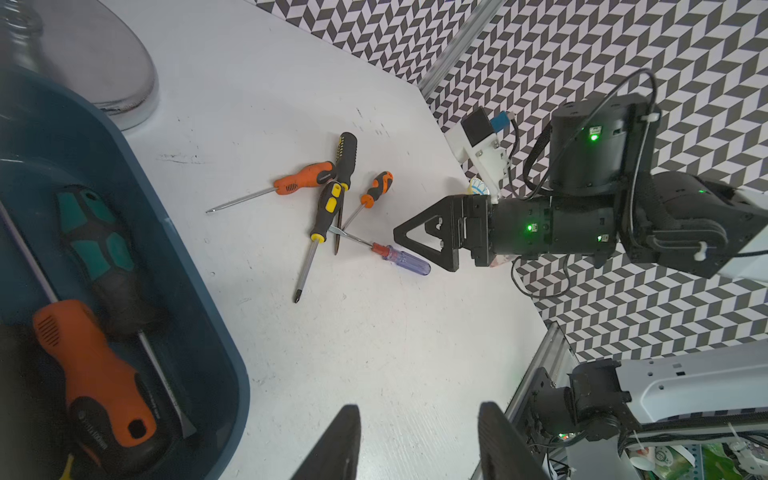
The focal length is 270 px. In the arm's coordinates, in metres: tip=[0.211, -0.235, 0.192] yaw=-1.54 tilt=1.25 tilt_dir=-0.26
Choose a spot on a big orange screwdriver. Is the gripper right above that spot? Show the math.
Big orange screwdriver: pixel (118, 431)
Going straight down, the gripper lands at: (251, 448)
Gap right in the image ≈ -0.077 m
Gap up in the image ≈ 0.001 m
Image right, in the arm's axes = (cos(yaw), sin(yaw)) = (cos(-1.54), sin(-1.54)) = (0.031, -1.000)
Image up, in the arm's axes = (-sin(yaw), cos(yaw)) = (1.000, 0.031)
Move = gap right × image right + gap up × image up = -0.077 × (0.031, -1.000) + 0.001 × (1.000, 0.031) = (-0.001, 0.077) m
Goal = tip + move = (0.211, -0.235) + (-0.001, 0.077) = (0.210, -0.158) m
Distance to move = √((-0.001)² + 0.077²) = 0.077 m
Lined up (within 0.02 m)? 0.077 ≥ 0.02, so no
